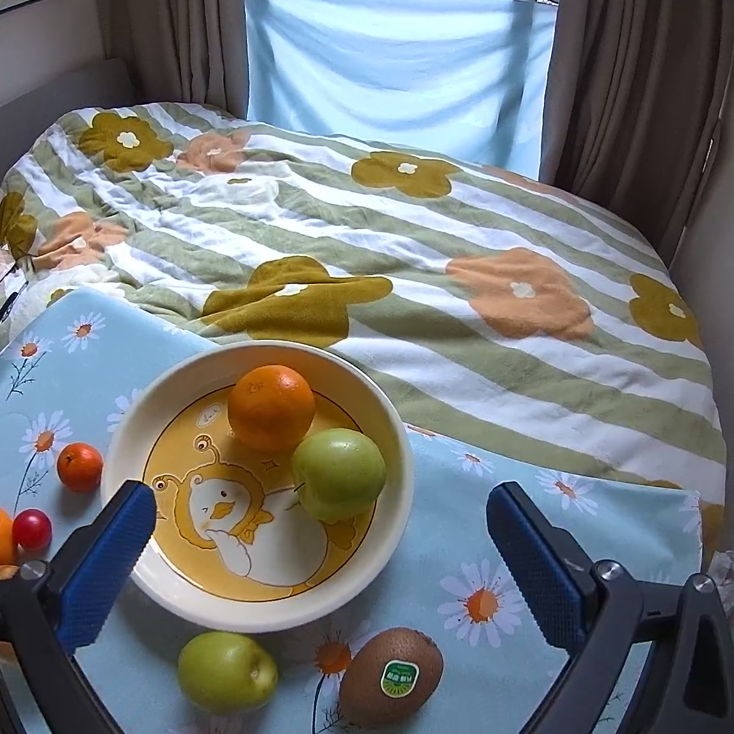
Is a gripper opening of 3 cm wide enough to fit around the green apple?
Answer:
nope
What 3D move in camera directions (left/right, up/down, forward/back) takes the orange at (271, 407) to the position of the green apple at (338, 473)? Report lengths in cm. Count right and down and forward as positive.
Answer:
[4.0, 3.4, -2.9]
